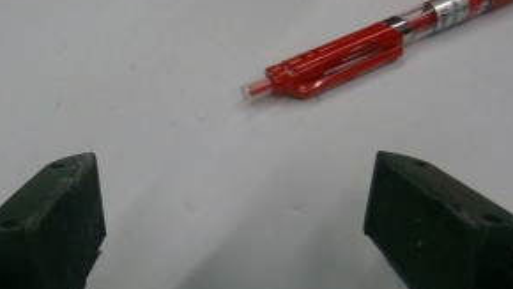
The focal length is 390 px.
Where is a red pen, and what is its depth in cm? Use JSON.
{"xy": [379, 43], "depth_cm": 14.0}
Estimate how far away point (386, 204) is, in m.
0.095
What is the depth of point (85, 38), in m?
0.197
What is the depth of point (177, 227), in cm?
12.9
